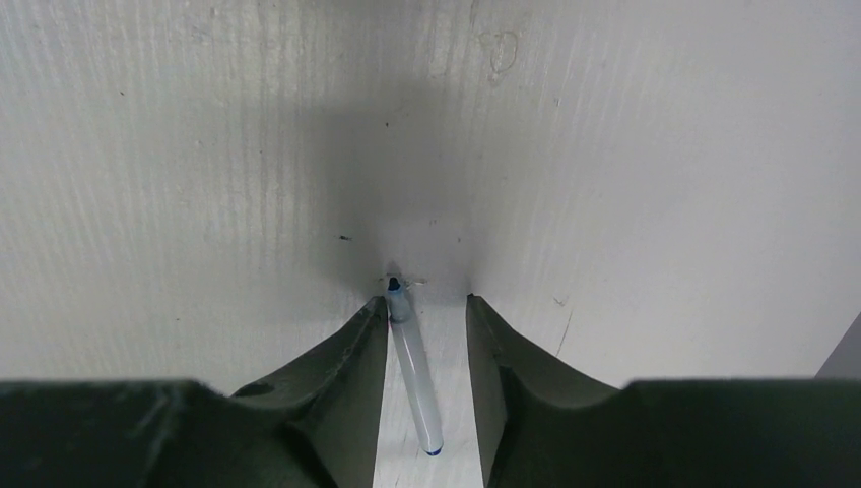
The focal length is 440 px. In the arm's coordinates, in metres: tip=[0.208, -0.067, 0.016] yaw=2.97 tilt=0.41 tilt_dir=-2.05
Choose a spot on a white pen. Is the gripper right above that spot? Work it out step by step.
White pen: pixel (402, 315)
Spot straight below the gripper: (425, 291)
Error right in the image ≈ -0.008 m
Error up in the image ≈ -0.010 m
Image right, in the arm's axes = (cos(yaw), sin(yaw)) = (cos(2.97), sin(2.97)) = (-0.985, 0.171)
Image up, in the arm's axes = (-sin(yaw), cos(yaw)) = (-0.171, -0.985)
Move = error right × image right + error up × image up = -0.008 × (-0.985, 0.171) + (-0.010) × (-0.171, -0.985) = (0.010, 0.008) m
New position = tip + move = (0.208, -0.067) + (0.010, 0.008) = (0.218, -0.059) m
Length of the move = √(0.010² + 0.008²) = 0.013 m
Lined up (within 0.02 m)? 0.013 < 0.02, so yes
